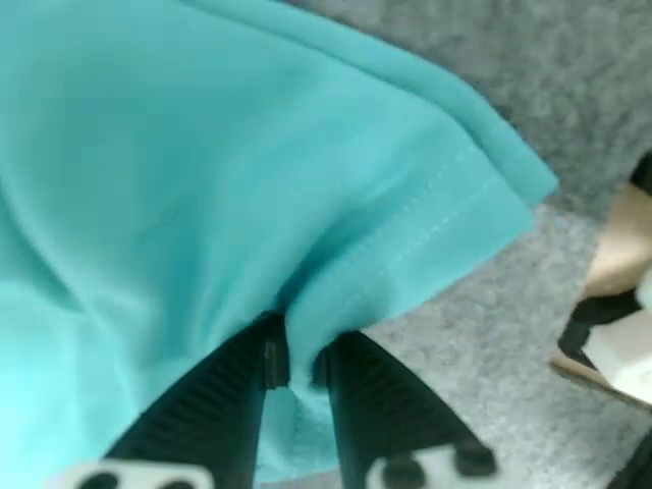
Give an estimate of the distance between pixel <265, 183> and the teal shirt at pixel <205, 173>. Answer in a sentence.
The direct distance between pixel <265, 183> and the teal shirt at pixel <205, 173> works out to 1.4 centimeters.
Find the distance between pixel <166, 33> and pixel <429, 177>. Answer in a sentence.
The actual distance between pixel <166, 33> and pixel <429, 177> is close to 6.4 centimeters.
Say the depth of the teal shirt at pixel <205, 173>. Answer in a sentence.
The camera sees the teal shirt at pixel <205, 173> at a depth of 10.7 centimeters.
